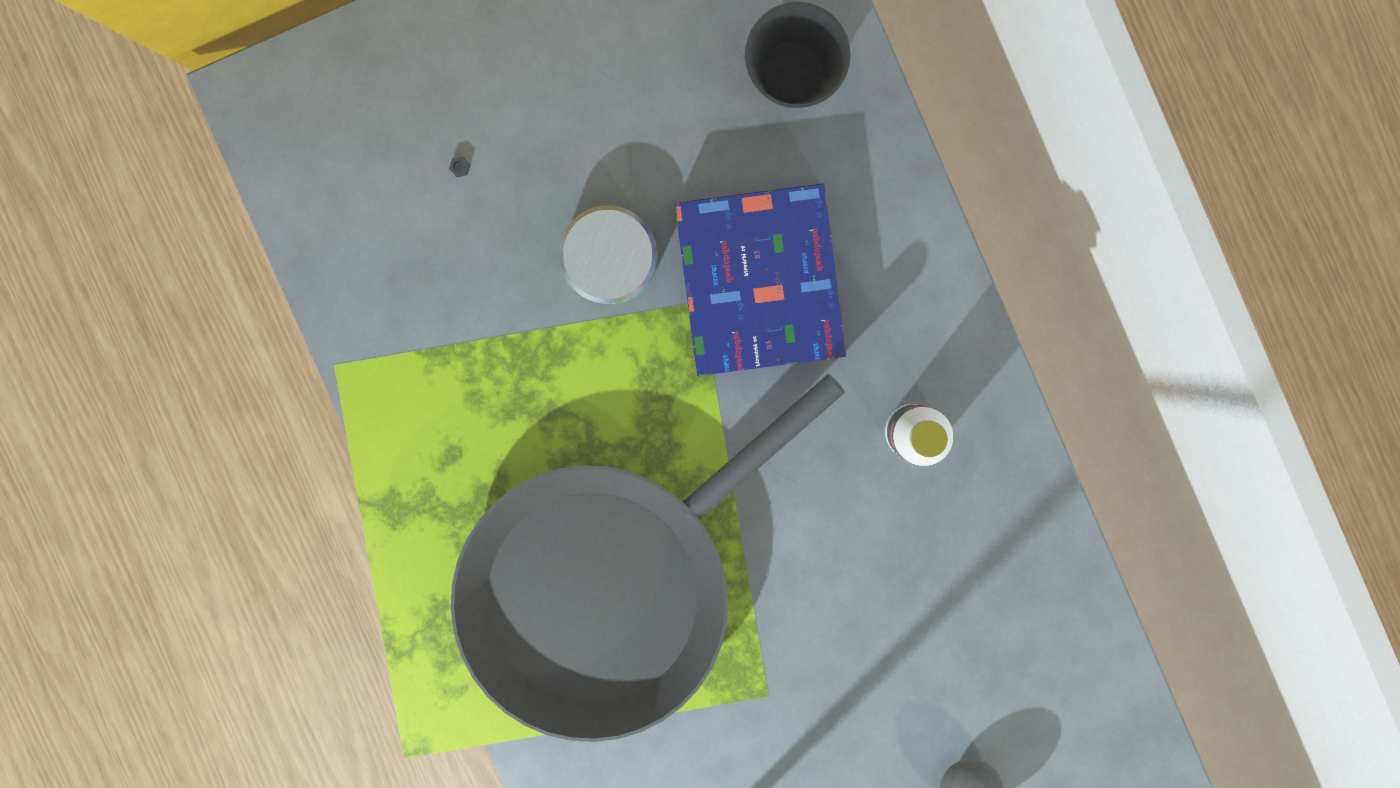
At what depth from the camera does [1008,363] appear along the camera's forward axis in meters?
1.628

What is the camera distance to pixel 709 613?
5.289ft

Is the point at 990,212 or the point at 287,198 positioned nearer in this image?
the point at 287,198

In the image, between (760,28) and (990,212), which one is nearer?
(760,28)

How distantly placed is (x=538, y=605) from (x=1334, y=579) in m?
0.671

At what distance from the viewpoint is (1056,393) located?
218.7cm

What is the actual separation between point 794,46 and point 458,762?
1257 mm

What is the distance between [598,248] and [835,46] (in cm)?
26.5

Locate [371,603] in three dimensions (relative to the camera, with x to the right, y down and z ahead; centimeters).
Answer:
(-44.3, 28.3, 248.5)

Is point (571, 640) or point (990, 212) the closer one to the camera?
point (571, 640)

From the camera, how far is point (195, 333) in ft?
8.116

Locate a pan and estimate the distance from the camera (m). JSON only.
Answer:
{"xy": [602, 591], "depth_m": 1.632}

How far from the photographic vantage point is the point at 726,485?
5.186ft

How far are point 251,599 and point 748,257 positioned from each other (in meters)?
1.174

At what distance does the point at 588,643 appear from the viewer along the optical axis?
163.3 cm

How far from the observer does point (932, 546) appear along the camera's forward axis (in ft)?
5.361

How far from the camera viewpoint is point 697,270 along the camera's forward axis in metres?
1.589

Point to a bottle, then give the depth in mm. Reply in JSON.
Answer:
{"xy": [919, 434], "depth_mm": 1509}

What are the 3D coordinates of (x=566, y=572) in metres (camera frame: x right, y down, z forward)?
(-0.118, 0.158, 1.631)
